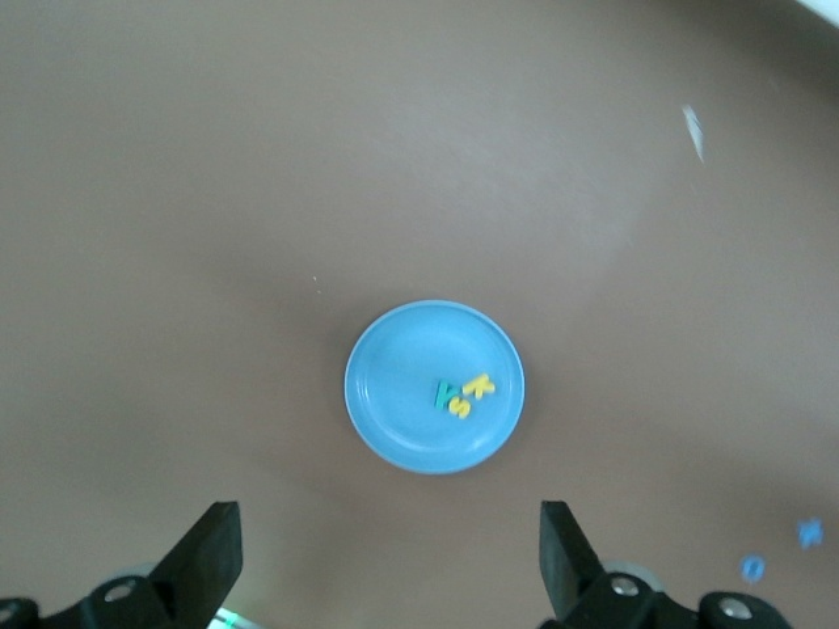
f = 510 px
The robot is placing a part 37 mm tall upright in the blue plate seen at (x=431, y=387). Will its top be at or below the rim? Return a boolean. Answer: False
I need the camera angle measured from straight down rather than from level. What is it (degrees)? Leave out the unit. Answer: 10
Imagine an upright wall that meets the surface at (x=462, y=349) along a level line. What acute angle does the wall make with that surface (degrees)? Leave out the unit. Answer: 89
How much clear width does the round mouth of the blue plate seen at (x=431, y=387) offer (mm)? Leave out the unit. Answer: 188
